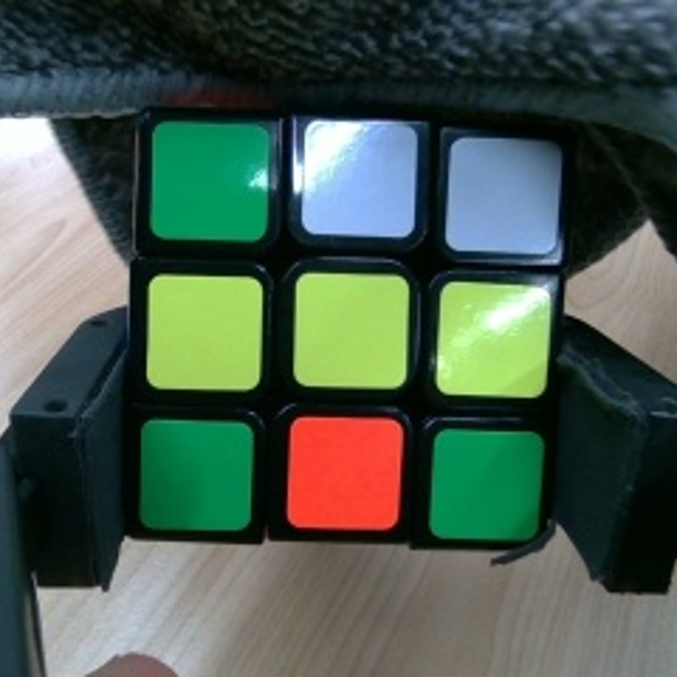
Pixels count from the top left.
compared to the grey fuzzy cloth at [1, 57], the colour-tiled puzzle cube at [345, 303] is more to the right in this shot.
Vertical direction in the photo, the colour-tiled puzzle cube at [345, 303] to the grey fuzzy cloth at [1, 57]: up.
